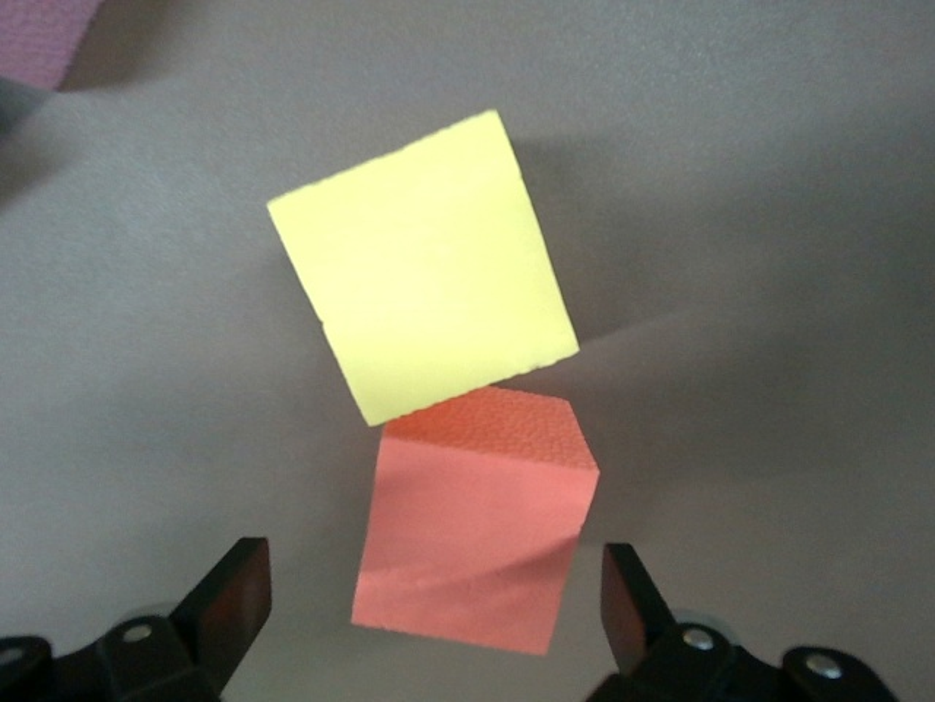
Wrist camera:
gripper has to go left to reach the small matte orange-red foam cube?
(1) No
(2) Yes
(1) No

